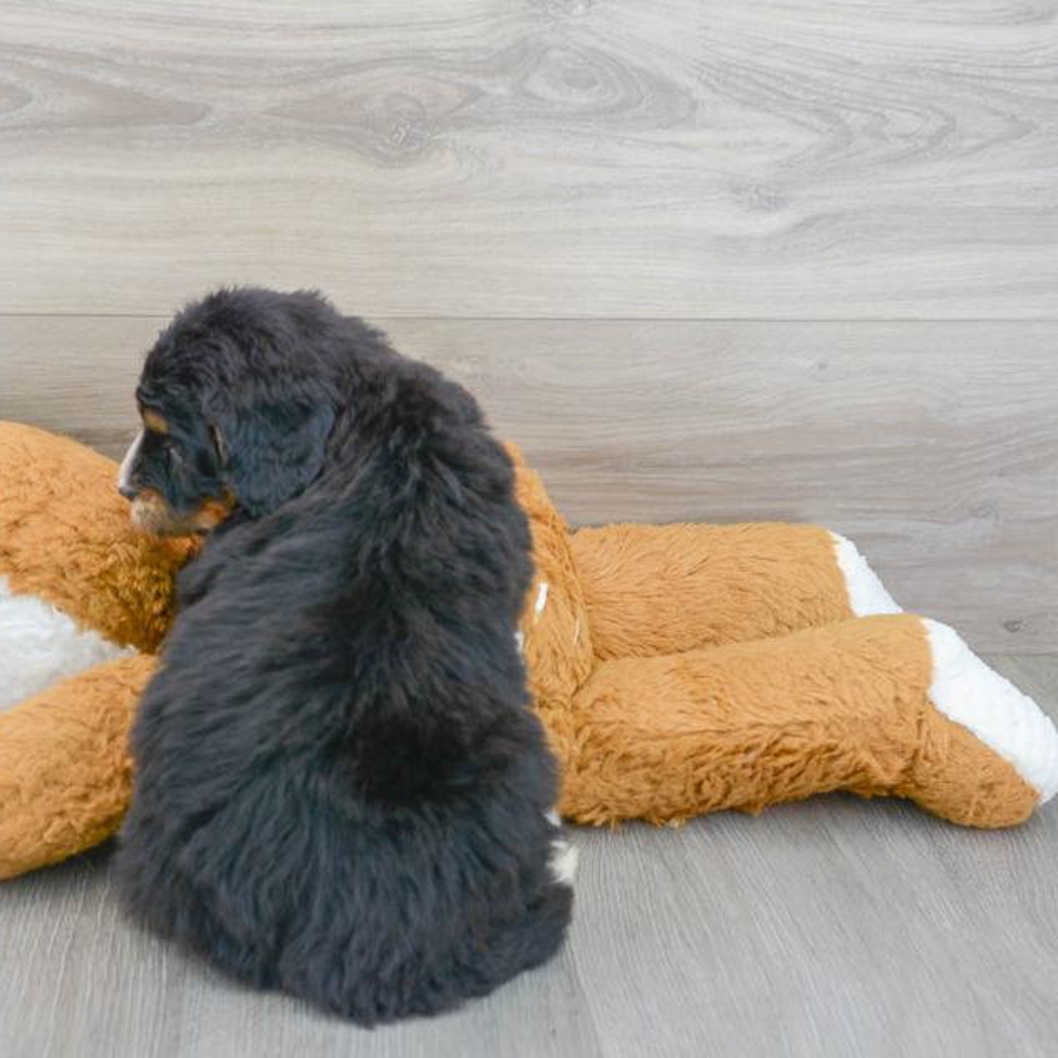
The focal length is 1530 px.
* **the black puppy seen at (337, 671) depth value (inches):** 26.3
* **lens-to-point (482, 200) distance (inches):** 36.0
* **d(the black puppy seen at (337, 671), point (482, 200)) (inches):** 14.3
* **measured depth of point (830, 161) (inches):** 36.2
* **point (720, 676) camera depth (inches):** 32.6
